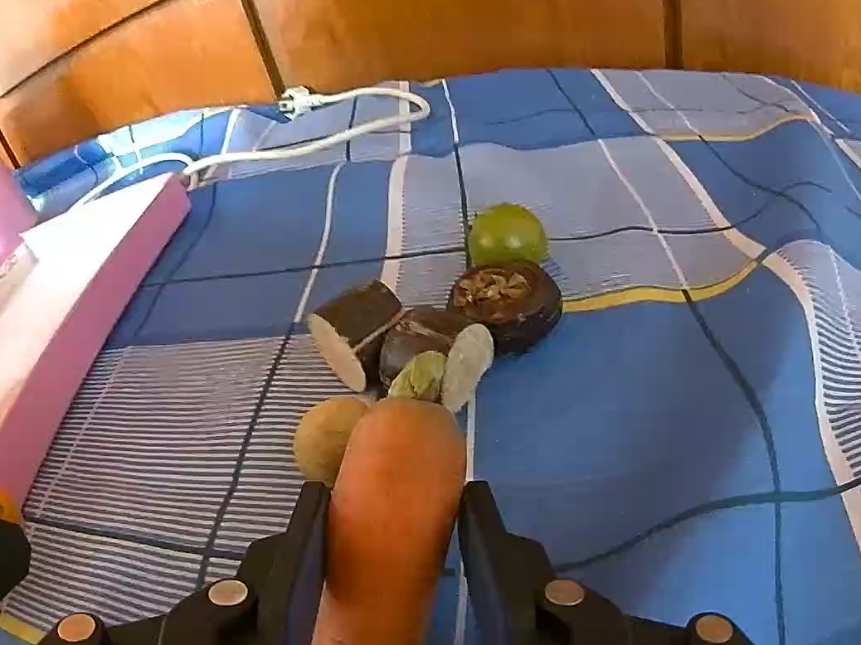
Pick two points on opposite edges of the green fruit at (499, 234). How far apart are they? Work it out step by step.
Physical size: about 3.3 cm
Endpoints: (467, 235), (545, 233)
Size in pixels = sqrt((545 - 467)^2 + (235 - 233)^2) = 78 px
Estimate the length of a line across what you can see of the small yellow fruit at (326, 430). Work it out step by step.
Physical size: about 2.9 cm
Endpoints: (303, 479), (343, 397)
Size in pixels = sqrt((343 - 303)^2 + (479 - 397)^2) = 91 px
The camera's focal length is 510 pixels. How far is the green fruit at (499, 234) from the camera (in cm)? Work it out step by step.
Depth = focal length * physical size / size in pixels = 510 * 3.3 / 78 = 21.6 cm
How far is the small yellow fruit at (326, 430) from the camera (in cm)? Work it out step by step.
Depth = focal length * physical size / size in pixels = 510 * 2.9 / 91 = 16.3 cm
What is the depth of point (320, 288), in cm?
23.8
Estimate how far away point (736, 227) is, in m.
0.20
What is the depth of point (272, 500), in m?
0.16
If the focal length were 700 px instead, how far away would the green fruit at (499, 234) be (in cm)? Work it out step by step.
Depth = focal length * physical size / size in pixels = 700 * 3.3 / 78 = 29.6 cm
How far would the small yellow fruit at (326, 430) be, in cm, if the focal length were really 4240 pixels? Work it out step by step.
Depth = focal length * physical size / size in pixels = 4240 * 2.9 / 91 = 135.1 cm
